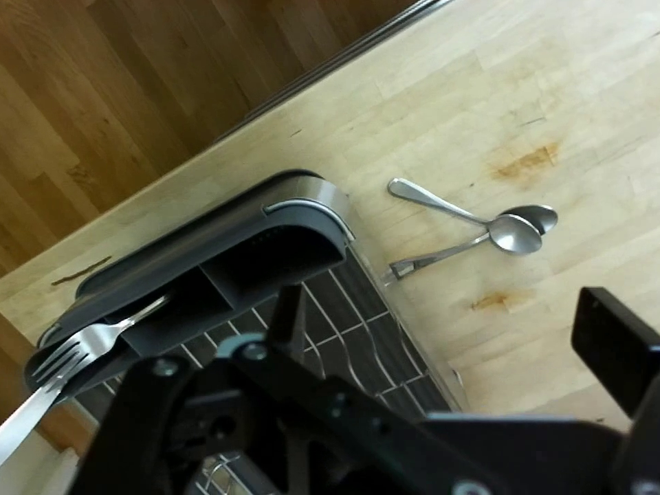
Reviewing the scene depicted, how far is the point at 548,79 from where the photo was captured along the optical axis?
460 mm

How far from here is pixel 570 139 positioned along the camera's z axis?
1.580 ft

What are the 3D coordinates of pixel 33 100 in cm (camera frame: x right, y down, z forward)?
(-80.9, -40.1, 140.0)

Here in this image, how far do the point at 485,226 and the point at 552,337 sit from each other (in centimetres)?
16.8

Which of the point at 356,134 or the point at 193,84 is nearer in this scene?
the point at 356,134

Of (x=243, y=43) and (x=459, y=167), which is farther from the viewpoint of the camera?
(x=243, y=43)

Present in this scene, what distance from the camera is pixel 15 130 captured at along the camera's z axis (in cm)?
143.6

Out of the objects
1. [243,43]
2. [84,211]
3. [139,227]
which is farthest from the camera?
[84,211]

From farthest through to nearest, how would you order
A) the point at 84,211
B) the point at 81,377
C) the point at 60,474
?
the point at 60,474 → the point at 84,211 → the point at 81,377

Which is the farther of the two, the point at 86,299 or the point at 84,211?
the point at 84,211

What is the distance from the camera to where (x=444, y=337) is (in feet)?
1.91

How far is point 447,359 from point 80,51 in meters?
1.27

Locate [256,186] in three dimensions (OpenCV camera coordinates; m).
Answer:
(-0.066, -0.055, 0.461)

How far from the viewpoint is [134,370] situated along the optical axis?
0.11 meters

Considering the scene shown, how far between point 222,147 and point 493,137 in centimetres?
26.5

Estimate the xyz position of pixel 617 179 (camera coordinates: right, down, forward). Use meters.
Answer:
(0.286, -0.067, 0.495)

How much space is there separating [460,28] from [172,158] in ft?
3.75

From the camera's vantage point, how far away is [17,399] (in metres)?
1.81

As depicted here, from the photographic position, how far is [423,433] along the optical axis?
0.08 meters

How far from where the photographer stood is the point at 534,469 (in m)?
0.08

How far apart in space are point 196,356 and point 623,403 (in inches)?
18.70

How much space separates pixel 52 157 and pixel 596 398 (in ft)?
4.82

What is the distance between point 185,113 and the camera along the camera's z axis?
4.548 ft
